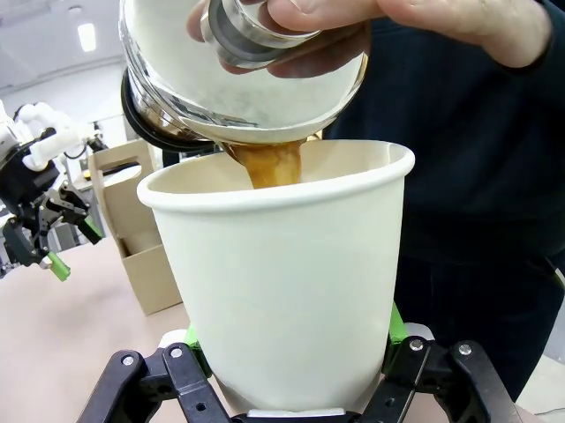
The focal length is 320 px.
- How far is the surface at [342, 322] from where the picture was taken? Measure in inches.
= 3.0
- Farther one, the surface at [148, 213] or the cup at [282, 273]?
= surface at [148, 213]
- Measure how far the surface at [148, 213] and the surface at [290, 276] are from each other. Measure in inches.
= 17.4
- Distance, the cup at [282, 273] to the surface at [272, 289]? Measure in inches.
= 0.2
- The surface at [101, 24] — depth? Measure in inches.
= 119.7
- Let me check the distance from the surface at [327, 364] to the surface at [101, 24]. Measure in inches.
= 176.1
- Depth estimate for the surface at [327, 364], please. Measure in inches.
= 3.2
